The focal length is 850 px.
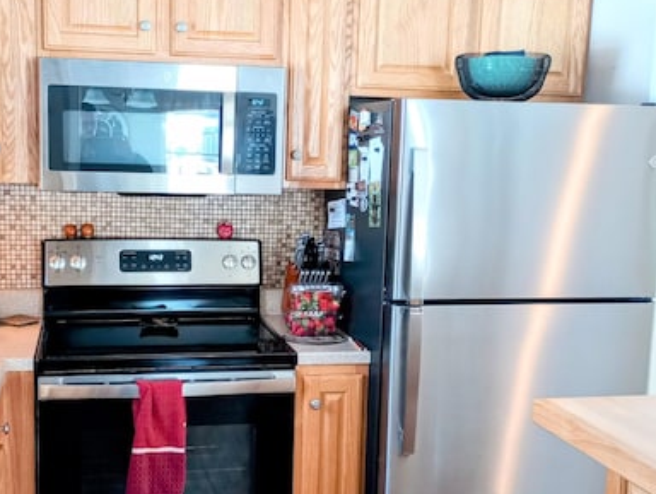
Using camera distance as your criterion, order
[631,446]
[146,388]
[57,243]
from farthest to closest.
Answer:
[57,243], [146,388], [631,446]

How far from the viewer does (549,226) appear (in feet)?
8.02

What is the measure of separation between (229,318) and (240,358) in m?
0.46

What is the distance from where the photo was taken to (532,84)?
254cm

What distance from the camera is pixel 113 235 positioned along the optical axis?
282 cm

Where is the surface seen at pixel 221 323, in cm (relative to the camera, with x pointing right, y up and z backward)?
(-36, -26, -282)

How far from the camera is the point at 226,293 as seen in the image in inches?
113

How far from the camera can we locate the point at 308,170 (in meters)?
2.67

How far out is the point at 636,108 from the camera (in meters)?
2.48

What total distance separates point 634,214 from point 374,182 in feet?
2.48

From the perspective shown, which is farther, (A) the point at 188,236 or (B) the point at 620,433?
(A) the point at 188,236

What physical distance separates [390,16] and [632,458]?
1656 mm

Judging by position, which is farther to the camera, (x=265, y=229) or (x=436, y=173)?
(x=265, y=229)

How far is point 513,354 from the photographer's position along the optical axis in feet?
8.04

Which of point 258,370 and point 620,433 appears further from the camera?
point 258,370

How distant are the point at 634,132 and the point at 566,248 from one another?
38 centimetres

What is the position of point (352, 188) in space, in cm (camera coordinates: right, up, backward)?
(8, 18, -265)

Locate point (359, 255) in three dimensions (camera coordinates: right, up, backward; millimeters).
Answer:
(96, -27, -2622)

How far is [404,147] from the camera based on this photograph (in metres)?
2.31

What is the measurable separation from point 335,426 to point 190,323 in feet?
2.07

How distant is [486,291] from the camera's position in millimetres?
2416

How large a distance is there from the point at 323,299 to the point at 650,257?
968 mm

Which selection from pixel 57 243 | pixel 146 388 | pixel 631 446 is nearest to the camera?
pixel 631 446
